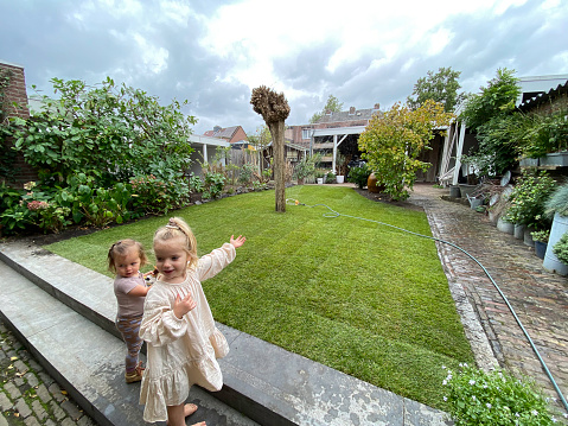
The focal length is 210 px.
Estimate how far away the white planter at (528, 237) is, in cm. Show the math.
Opposite edges: (525, 228), (529, 246)
Physical size ≈ 29.6 cm
Size in pixels = √((529 - 525)² + (246 - 228)²) = 18 px
Distance from the camera = focal length · physical size / size in pixels = 210 · 29.6 / 18 = 345.3 cm
